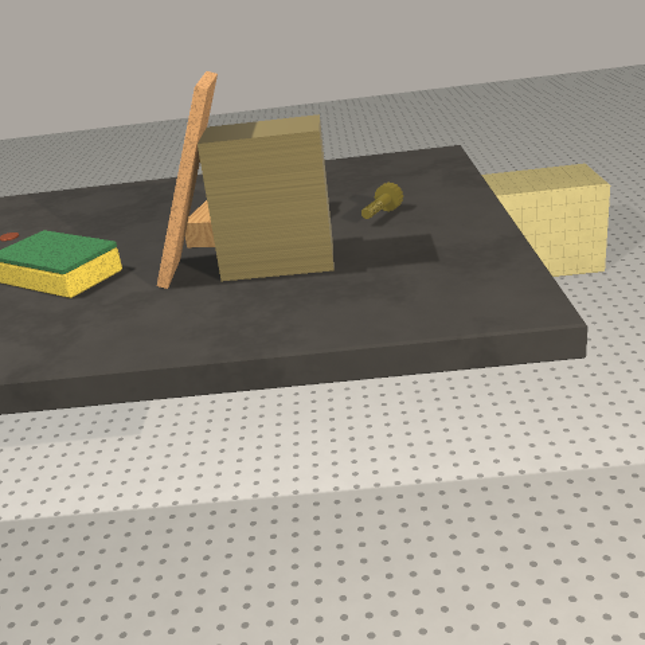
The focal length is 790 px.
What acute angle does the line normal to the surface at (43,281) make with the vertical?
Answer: Approx. 90°
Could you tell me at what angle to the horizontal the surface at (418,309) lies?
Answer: Approx. 0°
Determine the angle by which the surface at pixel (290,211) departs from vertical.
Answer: Approx. 0°
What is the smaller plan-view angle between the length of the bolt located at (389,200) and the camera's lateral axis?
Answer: Approx. 60°
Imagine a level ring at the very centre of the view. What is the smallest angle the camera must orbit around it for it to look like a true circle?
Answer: Approx. 63°
